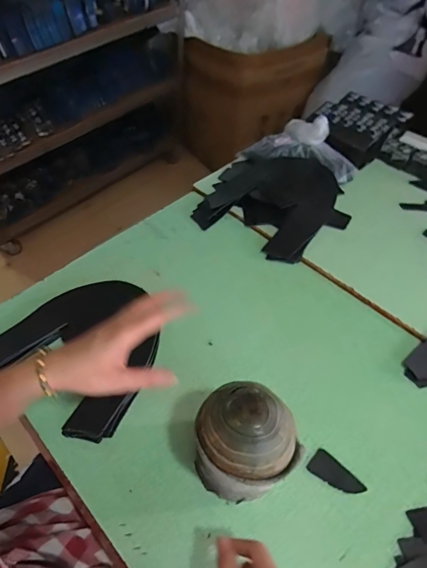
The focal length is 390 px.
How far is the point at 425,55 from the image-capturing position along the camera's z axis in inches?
68.11

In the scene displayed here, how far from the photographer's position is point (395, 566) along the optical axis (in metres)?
0.444

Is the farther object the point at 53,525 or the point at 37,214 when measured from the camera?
the point at 37,214

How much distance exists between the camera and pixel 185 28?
173.3 cm

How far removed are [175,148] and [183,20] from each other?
54.4 cm

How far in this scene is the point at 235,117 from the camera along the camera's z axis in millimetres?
1953

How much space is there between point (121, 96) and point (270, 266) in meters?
1.258

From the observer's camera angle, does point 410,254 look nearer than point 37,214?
Yes

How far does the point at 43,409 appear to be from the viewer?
0.507 meters

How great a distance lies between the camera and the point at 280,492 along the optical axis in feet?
1.575

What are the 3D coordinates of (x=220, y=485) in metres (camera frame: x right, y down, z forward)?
(0.004, 0.230, 0.427)

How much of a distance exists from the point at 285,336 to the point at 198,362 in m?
0.149

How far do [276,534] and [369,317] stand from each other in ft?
1.207

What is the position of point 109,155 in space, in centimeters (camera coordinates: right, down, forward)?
(-52.1, -61.5, 185.1)

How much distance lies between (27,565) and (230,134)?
6.454 feet

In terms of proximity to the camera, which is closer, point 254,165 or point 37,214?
point 254,165

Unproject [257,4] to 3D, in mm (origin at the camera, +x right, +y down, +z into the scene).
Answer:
(150, -1094, 1641)

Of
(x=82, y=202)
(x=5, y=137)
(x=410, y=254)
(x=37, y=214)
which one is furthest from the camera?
(x=82, y=202)

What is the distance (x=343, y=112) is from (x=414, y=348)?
562mm

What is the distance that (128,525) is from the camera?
435 millimetres

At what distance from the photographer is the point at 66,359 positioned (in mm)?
347

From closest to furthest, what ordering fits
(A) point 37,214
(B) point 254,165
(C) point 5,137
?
1. (B) point 254,165
2. (C) point 5,137
3. (A) point 37,214

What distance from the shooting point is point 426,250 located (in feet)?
2.519
